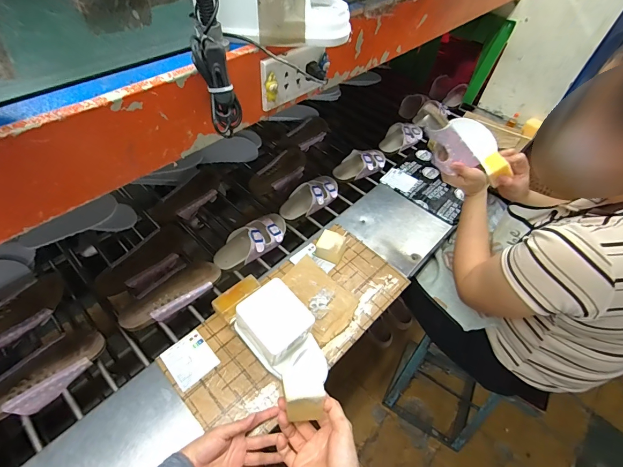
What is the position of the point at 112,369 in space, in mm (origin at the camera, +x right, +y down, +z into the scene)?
(-668, 457, 1101)

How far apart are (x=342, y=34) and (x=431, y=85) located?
1228 mm

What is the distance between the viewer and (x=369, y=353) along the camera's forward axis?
1.434 m

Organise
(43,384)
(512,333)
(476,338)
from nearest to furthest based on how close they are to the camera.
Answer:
(43,384)
(512,333)
(476,338)

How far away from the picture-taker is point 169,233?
84.9cm

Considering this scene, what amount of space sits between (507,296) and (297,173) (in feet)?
2.145

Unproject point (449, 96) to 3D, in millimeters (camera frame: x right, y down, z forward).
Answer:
(607, -604, 1444)

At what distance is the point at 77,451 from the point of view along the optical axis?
1.701ft

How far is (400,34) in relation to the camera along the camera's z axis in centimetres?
63.7

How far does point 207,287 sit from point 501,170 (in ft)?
2.282

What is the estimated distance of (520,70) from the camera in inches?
46.31

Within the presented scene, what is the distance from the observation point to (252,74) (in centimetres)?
42.6

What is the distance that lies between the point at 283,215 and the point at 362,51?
46.0cm

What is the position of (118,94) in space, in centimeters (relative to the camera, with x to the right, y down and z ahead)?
(-18.7, -13.4, 31.6)

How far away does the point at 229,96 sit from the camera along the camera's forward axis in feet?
1.203

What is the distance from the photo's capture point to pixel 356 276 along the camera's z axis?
29.71 inches

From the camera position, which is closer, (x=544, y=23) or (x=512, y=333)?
(x=512, y=333)

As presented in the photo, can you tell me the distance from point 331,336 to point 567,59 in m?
1.156

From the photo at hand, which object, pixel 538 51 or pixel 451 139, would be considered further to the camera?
pixel 538 51

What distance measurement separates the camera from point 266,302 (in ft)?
1.874

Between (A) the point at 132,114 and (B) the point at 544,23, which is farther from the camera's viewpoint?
(B) the point at 544,23

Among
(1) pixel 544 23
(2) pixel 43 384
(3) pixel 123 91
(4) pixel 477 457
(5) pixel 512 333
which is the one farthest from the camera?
(4) pixel 477 457

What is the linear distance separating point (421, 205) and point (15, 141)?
865mm
